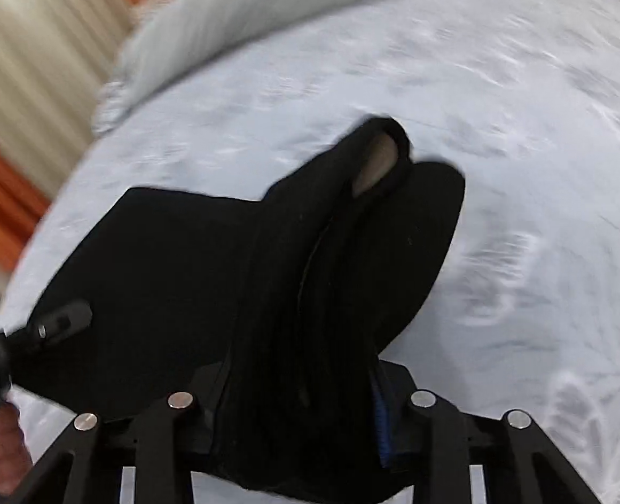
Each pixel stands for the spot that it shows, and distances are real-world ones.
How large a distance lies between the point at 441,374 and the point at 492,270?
0.263 feet

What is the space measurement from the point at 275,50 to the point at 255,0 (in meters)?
0.21

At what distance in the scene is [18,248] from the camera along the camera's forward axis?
105.9cm

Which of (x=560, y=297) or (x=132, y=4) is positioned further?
(x=132, y=4)

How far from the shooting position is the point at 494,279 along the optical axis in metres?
0.20

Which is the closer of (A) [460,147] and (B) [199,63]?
(A) [460,147]

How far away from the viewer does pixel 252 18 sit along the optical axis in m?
0.74

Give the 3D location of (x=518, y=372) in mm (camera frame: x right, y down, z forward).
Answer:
(125, 71, 158)

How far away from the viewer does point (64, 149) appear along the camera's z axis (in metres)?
1.33

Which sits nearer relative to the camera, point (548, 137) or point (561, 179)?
point (561, 179)

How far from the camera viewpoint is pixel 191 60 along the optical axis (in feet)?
2.74

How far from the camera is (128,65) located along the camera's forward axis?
2.906ft

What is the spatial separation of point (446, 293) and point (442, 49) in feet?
1.29

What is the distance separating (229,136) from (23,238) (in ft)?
4.41

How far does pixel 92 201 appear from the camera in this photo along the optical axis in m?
0.61

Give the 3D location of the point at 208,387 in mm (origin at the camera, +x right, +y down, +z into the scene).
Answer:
(-29, 39, 85)

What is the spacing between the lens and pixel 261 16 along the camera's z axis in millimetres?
733
